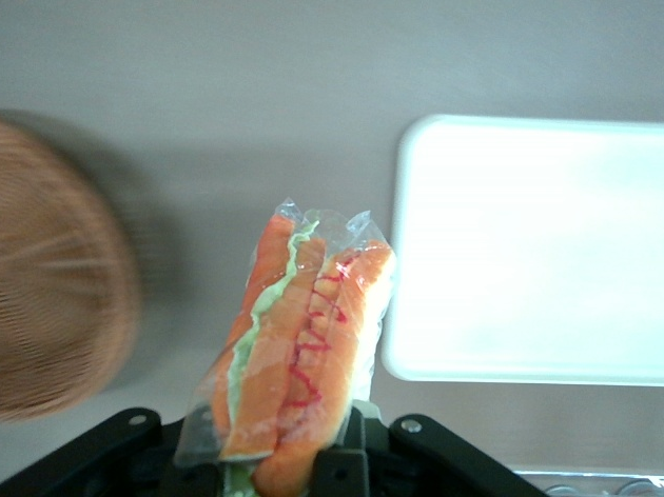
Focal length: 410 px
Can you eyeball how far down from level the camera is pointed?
71°
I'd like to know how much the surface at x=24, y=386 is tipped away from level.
51°
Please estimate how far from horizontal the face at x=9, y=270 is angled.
3°
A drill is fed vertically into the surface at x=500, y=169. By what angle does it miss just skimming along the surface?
89°
